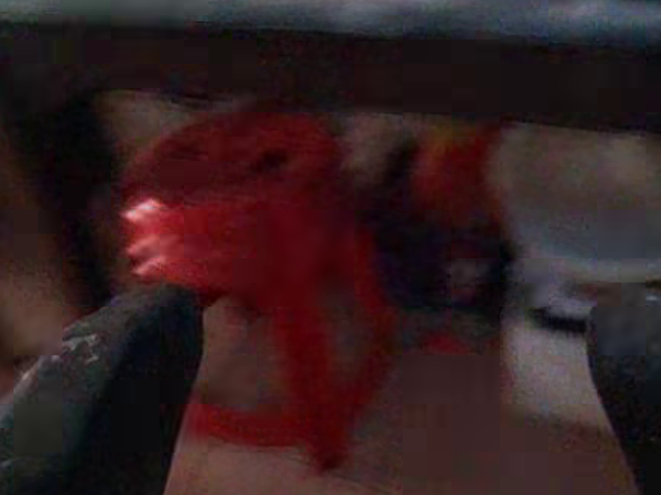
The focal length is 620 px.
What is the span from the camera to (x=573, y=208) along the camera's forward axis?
0.882m

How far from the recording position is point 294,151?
83.2cm

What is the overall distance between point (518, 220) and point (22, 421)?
86.0cm

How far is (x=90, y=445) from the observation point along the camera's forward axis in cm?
6.3

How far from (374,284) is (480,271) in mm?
193

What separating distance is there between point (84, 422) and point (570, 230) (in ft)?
2.879

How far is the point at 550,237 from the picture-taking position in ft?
2.789

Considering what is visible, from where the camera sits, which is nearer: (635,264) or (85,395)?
(85,395)

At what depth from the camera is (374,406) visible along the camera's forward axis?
0.988m

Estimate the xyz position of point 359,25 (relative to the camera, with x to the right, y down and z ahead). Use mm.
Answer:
(20, -148, 421)

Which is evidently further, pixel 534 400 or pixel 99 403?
pixel 534 400

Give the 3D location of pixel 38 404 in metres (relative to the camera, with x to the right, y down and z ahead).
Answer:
(-0.030, 0.016, 0.065)

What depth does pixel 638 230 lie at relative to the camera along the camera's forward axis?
2.789 ft

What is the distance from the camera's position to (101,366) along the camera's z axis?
0.070m

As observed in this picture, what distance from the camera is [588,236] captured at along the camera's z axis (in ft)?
2.801

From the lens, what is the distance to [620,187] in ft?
2.853

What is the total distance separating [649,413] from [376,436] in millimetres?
906

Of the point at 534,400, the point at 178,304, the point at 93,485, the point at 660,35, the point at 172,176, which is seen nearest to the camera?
the point at 93,485

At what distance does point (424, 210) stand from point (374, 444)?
0.378m

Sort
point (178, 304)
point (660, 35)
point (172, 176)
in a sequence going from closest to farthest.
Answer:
point (178, 304) < point (660, 35) < point (172, 176)

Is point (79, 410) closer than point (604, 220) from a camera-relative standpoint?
Yes

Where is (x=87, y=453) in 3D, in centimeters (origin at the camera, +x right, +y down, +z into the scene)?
(-2.5, 2.1, 6.3)

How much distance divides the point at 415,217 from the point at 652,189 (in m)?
0.353
